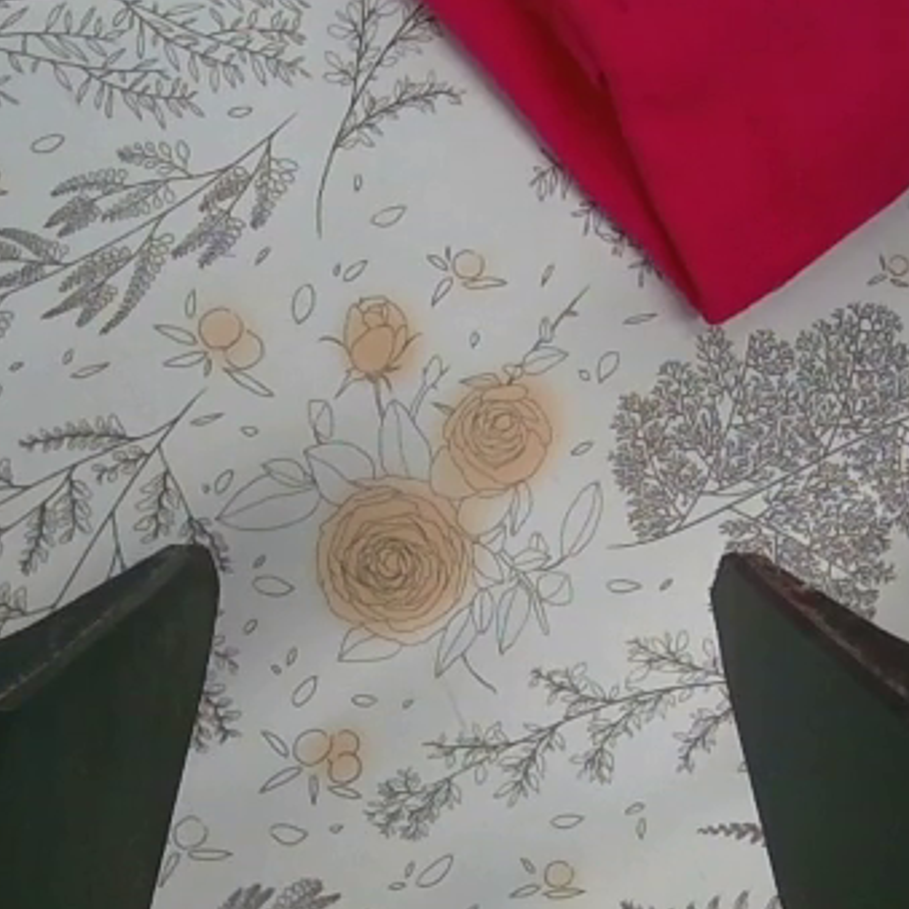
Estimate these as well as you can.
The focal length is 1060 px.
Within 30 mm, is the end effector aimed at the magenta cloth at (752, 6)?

Nope

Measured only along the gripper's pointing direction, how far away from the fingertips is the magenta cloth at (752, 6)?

Approximately 6 in

